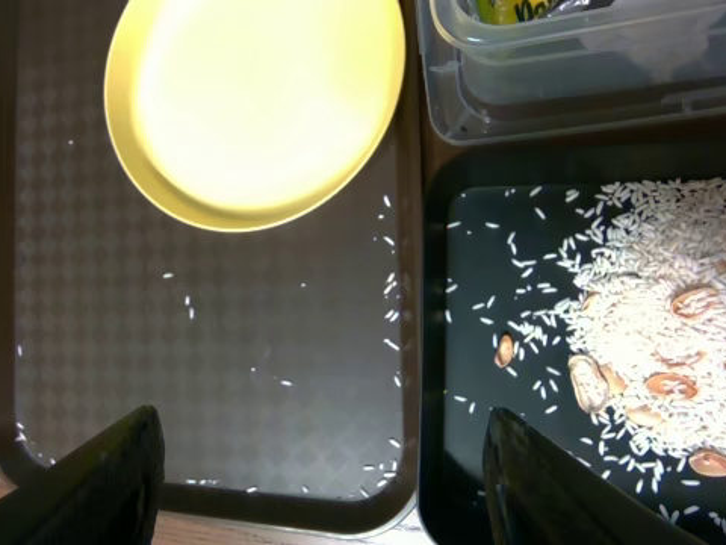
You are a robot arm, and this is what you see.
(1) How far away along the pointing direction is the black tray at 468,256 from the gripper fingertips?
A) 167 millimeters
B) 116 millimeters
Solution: A
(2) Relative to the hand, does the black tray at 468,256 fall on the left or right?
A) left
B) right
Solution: B
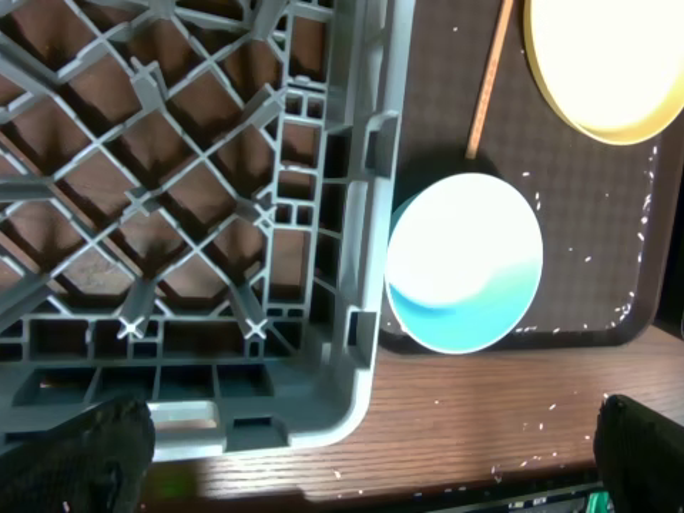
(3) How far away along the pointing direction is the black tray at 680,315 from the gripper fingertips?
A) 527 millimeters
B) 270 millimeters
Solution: B
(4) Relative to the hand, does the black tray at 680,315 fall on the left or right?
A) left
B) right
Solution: B
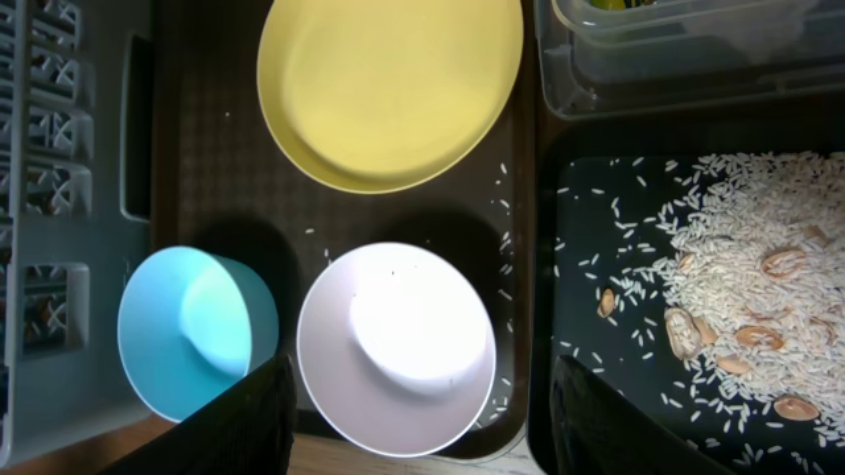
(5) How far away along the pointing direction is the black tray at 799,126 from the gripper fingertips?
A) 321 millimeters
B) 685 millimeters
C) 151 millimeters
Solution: C
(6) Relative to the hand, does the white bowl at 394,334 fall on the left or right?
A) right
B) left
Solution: B
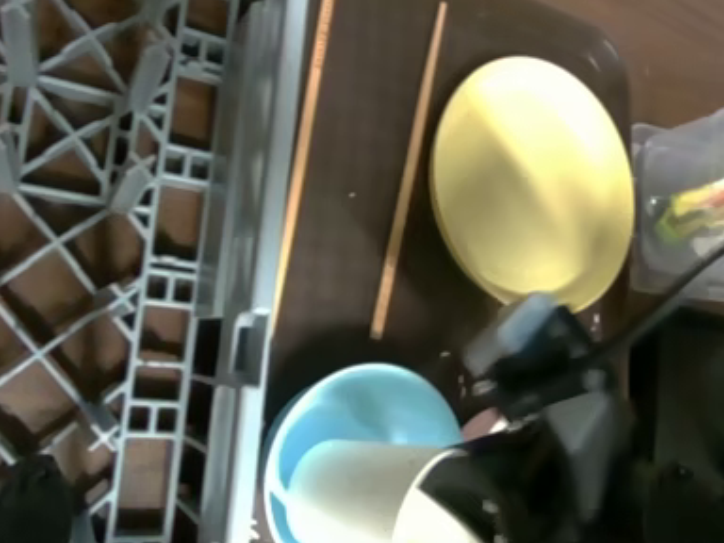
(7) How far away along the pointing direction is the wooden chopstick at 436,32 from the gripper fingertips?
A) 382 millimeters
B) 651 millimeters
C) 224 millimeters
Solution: A
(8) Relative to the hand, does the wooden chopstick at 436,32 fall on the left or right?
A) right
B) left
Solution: A
